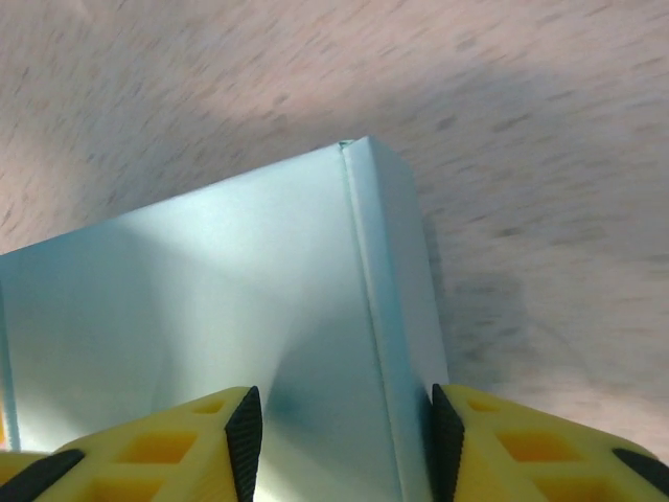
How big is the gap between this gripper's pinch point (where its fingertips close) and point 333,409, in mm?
4

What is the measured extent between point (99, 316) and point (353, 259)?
0.086 meters

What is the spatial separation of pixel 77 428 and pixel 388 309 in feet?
0.377

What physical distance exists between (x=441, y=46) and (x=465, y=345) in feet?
0.372

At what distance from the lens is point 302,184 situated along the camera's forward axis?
0.304 ft

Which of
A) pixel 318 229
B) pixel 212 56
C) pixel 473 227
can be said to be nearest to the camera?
pixel 318 229

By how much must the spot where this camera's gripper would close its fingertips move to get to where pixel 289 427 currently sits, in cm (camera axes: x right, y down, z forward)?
(-1.2, 0.6, 0.3)

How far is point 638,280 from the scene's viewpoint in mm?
127

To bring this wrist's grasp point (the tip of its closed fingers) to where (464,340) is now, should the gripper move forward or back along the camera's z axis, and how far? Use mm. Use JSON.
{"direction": "forward", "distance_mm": 49}

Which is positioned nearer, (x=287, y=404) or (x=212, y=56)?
(x=287, y=404)

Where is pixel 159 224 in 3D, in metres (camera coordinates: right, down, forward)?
(-0.048, -0.008, 0.112)

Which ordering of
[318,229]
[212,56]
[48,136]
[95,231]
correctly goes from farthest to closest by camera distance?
[48,136]
[212,56]
[95,231]
[318,229]

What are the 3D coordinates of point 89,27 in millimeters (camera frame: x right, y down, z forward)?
(-135, -125, 222)

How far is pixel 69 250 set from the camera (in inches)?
5.07

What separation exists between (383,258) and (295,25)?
14.2 centimetres

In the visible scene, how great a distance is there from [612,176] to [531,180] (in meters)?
0.024

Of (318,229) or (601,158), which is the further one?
(601,158)

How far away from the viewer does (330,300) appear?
3.54 inches

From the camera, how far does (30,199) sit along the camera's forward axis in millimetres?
220

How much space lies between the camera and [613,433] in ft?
0.409

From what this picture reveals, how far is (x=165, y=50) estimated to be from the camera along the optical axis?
20.2cm

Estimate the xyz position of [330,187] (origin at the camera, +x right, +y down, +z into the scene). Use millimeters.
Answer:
(-1, -15, 90)

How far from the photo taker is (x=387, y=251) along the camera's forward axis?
0.284 feet

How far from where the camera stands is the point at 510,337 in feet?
0.450

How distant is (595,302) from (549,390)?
32 mm

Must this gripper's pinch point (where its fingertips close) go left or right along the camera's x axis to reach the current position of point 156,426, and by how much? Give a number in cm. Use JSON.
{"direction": "left", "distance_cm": 3.3}
